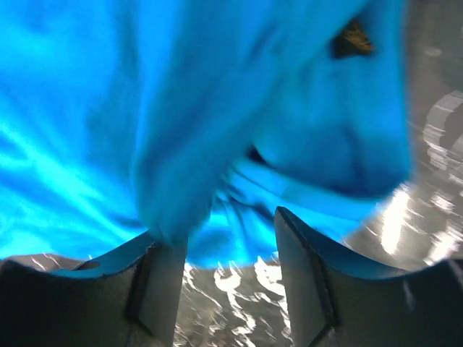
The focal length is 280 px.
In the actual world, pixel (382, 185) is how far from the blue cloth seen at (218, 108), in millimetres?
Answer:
78
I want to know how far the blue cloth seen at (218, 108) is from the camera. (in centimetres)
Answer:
10.2
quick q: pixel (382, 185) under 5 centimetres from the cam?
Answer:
no
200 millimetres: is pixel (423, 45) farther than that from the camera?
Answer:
no
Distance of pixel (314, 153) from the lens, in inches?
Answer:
4.9
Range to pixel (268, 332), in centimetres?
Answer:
31.1
